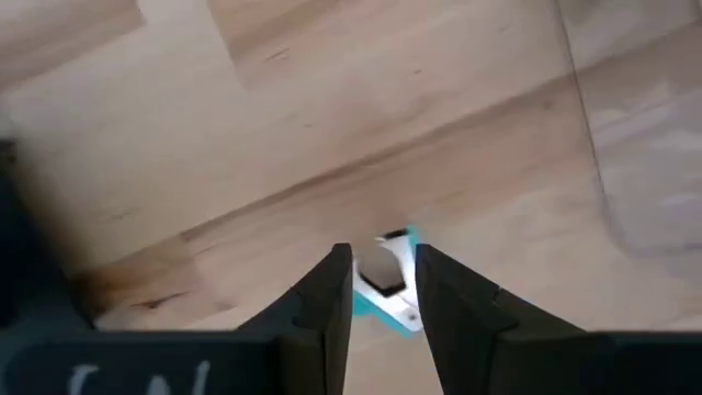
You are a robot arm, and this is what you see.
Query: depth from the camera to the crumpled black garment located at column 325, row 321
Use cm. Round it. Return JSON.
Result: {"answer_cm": null}
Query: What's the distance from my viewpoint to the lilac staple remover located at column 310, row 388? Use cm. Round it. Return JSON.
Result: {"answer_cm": null}
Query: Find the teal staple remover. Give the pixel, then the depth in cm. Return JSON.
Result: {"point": [405, 313], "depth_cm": 18}
